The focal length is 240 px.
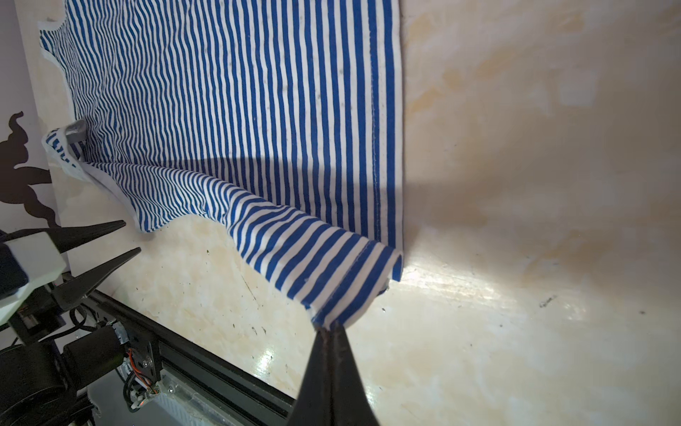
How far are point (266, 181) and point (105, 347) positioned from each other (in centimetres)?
38.8

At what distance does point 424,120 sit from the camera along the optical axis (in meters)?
0.13

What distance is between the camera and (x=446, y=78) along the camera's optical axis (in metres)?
0.12

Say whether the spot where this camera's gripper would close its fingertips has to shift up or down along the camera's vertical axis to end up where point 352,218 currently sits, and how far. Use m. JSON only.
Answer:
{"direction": "up", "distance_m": 0.041}

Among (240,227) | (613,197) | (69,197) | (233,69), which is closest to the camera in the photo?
(613,197)

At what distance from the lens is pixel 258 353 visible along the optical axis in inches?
9.34

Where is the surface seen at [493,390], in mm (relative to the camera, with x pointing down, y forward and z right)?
(101, 137, 93)

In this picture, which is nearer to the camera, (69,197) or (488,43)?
(488,43)

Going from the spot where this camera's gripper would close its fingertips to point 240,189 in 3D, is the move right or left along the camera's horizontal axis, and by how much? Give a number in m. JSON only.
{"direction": "left", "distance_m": 0.074}

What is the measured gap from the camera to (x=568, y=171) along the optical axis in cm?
10.7

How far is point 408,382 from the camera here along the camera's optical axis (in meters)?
0.16

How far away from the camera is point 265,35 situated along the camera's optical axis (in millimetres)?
175

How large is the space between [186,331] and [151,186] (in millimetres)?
174

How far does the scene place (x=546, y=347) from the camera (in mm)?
121

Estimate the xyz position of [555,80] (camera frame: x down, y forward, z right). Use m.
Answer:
(-0.051, 0.105, 0.099)

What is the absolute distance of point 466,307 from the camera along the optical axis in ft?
0.45

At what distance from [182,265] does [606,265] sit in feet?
1.15

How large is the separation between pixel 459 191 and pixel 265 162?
14.0 cm

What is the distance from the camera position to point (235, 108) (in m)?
0.20

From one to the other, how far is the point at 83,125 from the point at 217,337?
1.160 ft

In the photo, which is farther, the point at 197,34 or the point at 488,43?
the point at 197,34

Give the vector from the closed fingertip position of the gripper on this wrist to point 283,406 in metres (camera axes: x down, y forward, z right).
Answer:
(0.131, 0.132, -0.044)

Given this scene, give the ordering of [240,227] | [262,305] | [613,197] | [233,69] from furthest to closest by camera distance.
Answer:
[262,305], [233,69], [240,227], [613,197]

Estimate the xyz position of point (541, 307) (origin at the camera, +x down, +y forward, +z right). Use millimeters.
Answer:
(49, 120, 106)

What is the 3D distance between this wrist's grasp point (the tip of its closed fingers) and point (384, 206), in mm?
81

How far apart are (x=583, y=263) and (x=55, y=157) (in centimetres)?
58.8

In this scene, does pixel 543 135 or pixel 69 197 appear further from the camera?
pixel 69 197
